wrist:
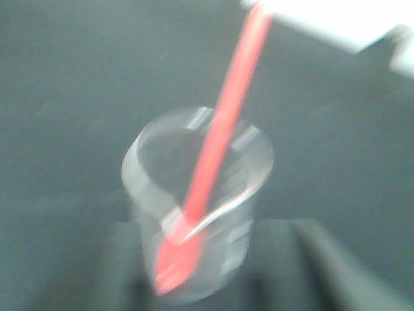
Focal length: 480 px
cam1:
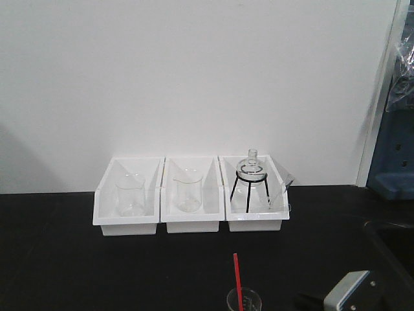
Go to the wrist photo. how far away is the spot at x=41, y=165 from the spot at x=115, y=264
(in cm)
23.6
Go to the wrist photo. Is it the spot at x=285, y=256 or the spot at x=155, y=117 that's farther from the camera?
spot at x=155, y=117
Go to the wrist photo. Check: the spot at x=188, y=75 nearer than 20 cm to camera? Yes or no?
no
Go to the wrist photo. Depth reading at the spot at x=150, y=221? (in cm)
26.6
